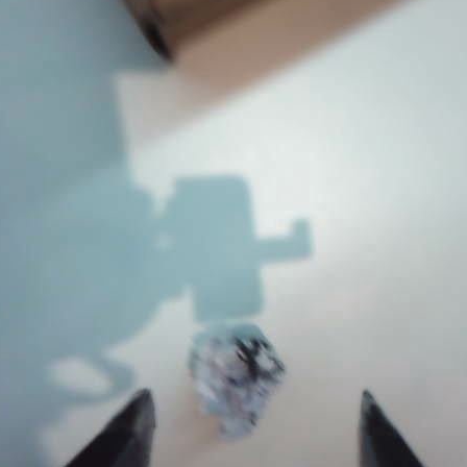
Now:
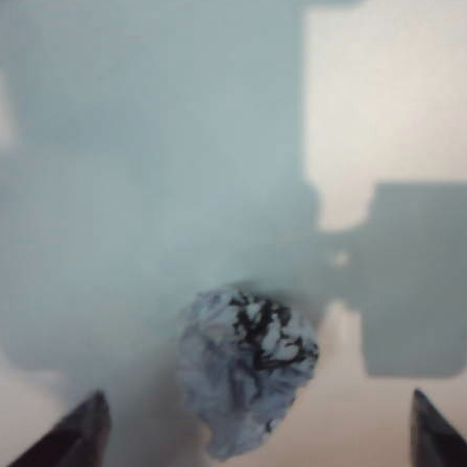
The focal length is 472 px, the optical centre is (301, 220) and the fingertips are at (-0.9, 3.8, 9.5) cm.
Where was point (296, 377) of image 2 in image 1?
[274, 384]
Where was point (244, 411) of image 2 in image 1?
[240, 411]
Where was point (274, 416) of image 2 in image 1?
[259, 413]
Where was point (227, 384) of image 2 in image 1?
[230, 394]
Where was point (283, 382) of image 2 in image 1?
[264, 388]
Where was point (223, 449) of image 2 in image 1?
[228, 439]
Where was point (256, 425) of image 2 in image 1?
[248, 421]
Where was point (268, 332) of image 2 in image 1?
[260, 354]
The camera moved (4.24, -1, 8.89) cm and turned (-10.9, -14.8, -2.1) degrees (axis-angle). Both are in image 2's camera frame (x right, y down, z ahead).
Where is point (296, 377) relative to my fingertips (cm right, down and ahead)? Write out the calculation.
Match in image 1: (274, 384)
Lens distortion: small
With the camera's turn undone = (274, 384) rotated by (10.9, 14.8, 2.1) degrees = (392, 291)
Parallax in x = 392 − 296 = 96 px
Pixels from centre = 392 − 301 = 91 px
Depth = (focal length × move right − pixels from centre × move ahead) / parallax = (472 × 4.24 − 91 × 8.89) / 96 = (2001.28 − 808.99) / 96 = 1192.29 / 96 = 12.4 cm
Right of the camera = (x − centre x) × depth / focal length = (296 − 301) × 12.4 / 472 = -0.1 cm
Down from the camera = (y − centre y) × depth / focal length = (377 − 220) × 12.4 / 472 = 4.1 cm
Offset = (right, down, depth) − fingertips = (-0.1, 4.1, 12.4) − (-0.9, 3.8, 9.5) = (0.8, 0.3, 2.9) cm
Between the fingers? no
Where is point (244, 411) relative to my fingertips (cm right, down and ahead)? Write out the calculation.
Match in image 1: (240, 411)
Lens distortion: small
With the camera's turn undone = (240, 411) rotated by (10.9, 14.8, 2.1) degrees = (358, 312)
Parallax in x = 358 − 244 = 114 px
Pixels from centre = 358 − 301 = 57 px
Depth = (focal length × move right − pixels from centre × move ahead) / parallax = (472 × 4.24 − 57 × 8.89) / 114 = (2001.28 − 506.73) / 114 = 1494.55 / 114 = 13.1 cm
Right of the camera = (x − centre x) × depth / focal length = (244 − 301) × 13.1 / 472 = -1.6 cm
Down from the camera = (y − centre y) × depth / focal length = (411 − 220) × 13.1 / 472 = 5.3 cm
Offset = (right, down, depth) − fingertips = (-1.6, 5.3, 13.1) − (-0.9, 3.8, 9.5) = (-0.7, 1.5, 3.6) cm
Between the fingers? no
